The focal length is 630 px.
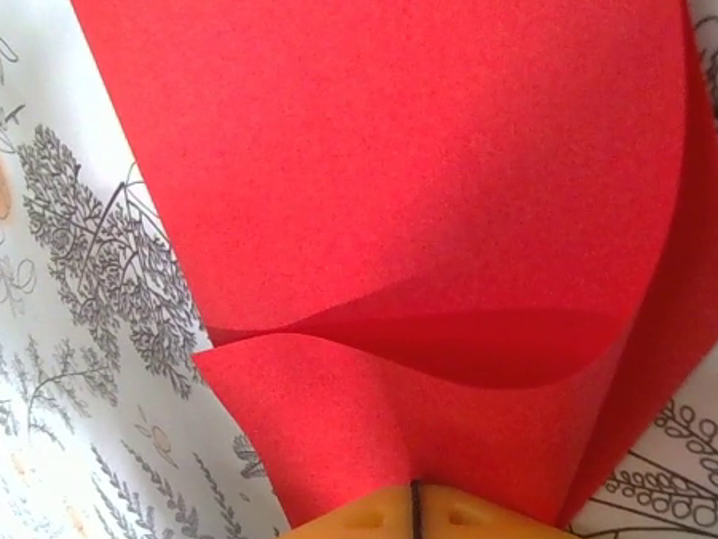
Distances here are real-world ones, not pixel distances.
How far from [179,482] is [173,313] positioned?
5.5cm

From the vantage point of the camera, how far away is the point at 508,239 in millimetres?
66

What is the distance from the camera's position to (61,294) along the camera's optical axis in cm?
17.2

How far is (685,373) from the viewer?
0.057 metres

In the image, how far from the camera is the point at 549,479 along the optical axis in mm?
72

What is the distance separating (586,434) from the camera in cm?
6.6

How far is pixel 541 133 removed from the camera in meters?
0.059

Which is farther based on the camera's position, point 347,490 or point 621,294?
point 347,490

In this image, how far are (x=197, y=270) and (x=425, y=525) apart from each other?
0.062 m

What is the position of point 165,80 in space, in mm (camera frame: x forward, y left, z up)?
(99, 30, 29)

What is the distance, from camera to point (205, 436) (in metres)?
0.140

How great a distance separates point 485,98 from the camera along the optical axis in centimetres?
6.2

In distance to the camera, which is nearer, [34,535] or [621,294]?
[621,294]

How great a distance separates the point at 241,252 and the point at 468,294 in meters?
0.043

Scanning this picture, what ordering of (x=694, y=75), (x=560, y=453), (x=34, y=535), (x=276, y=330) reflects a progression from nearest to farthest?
1. (x=694, y=75)
2. (x=560, y=453)
3. (x=276, y=330)
4. (x=34, y=535)

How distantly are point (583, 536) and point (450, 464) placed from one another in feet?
0.062

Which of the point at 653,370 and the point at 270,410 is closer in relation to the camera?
the point at 653,370

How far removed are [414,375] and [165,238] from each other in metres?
0.063

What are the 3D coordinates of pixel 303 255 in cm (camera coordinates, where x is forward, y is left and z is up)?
(9.1, 0.8, 0.2)

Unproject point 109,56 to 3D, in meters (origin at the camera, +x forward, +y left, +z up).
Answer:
(0.108, 0.042, 0.036)

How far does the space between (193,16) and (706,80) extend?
69 mm

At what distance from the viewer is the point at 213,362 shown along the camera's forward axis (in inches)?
4.65

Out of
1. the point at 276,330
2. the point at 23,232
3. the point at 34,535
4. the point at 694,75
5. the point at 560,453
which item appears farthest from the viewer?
the point at 34,535
